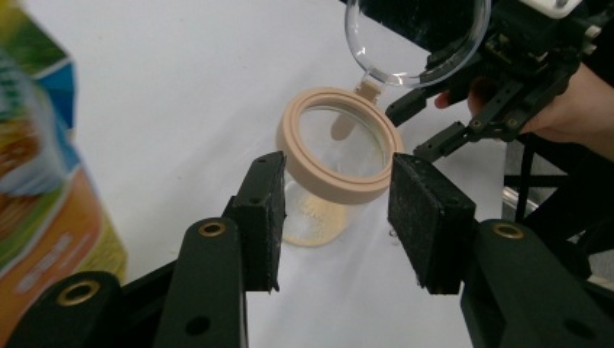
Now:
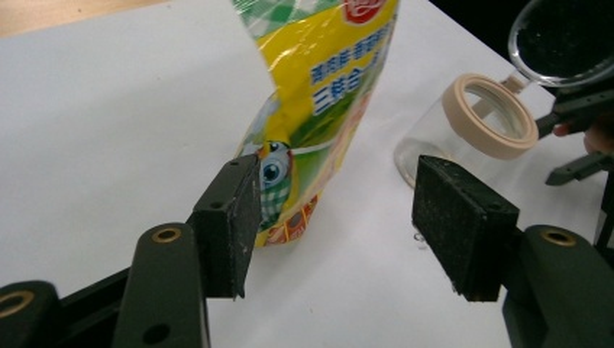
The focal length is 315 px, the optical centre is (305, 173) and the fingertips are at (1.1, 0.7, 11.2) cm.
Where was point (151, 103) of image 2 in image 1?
out of view
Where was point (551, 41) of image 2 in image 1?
[396, 27]
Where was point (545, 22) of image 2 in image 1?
[382, 8]
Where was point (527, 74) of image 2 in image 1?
[380, 76]
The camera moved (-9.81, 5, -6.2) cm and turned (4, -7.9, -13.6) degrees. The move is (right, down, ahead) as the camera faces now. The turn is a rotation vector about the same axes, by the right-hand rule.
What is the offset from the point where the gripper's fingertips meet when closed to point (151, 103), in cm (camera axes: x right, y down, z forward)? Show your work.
Match in image 1: out of view, so can't triangulate
Depth ≈ 26.0 cm
Right of the camera = (x − centre x) × depth ÷ focal length = (151 − 305) × 26.0 ÷ 315 = -12.7 cm
Down from the camera = (y − centre y) × depth ÷ focal length = (103 − 173) × 26.0 ÷ 315 = -5.8 cm
Offset = (right, down, depth) − fingertips = (-12.7, -5.8, 26.0) − (1.1, 0.7, 11.2) = (-13.8, -6.5, 14.8) cm
Is that point where the fingertips would close? no
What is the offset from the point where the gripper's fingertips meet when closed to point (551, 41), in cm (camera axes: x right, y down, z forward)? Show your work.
Match in image 1: (396, 27)
Lens distortion: small
With the camera's turn undone = (396, 27) rotated by (-4, 7.9, 13.6) degrees = (473, 76)
Disparity in x = 473 − 551 = -78 px
Pixels from centre = 473 − 305 = 168 px
Depth = (focal length × move right − pixels from centre × move ahead) ÷ disparity = (315 × (-9.81) − 168 × (-6.2)) ÷ (-78) = (-3090.15 − (-1041.6)) ÷ (-78) = -2048.55 ÷ (-78) = 26.3 cm
Right of the camera ≈ 20.8 cm
Down from the camera ≈ -11.2 cm
Offset = (right, down, depth) − fingertips = (20.8, -11.2, 26.3) − (1.1, 0.7, 11.2) = (19.7, -11.9, 15.1) cm
Is that point where the fingertips would close? no
